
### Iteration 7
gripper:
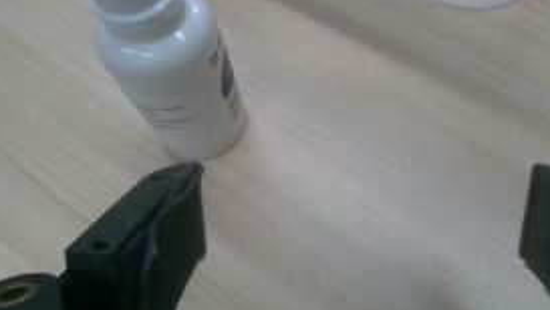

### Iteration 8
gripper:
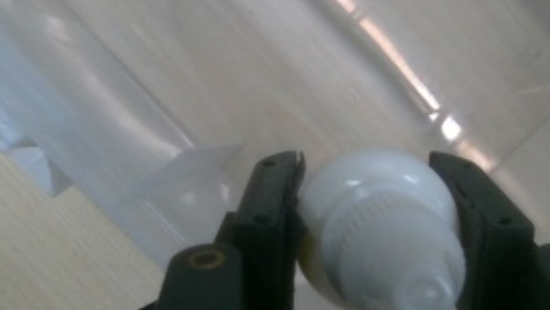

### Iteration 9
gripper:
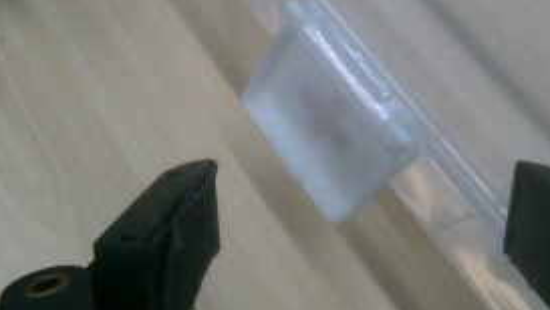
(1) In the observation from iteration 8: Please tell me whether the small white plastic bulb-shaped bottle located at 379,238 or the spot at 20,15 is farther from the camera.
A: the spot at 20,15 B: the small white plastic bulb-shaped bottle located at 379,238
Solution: A
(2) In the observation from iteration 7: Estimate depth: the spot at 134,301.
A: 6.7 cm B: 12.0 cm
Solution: A
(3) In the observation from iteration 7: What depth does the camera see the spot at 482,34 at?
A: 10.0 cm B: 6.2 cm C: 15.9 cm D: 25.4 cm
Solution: C
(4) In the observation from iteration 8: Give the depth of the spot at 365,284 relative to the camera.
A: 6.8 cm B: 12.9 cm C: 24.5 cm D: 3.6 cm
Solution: A
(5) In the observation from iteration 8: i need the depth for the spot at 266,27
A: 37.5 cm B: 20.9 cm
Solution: B
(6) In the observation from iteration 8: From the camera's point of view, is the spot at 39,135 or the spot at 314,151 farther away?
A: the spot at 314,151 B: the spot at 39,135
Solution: A
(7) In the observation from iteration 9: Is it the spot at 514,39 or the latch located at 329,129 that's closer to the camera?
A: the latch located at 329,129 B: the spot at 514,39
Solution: A
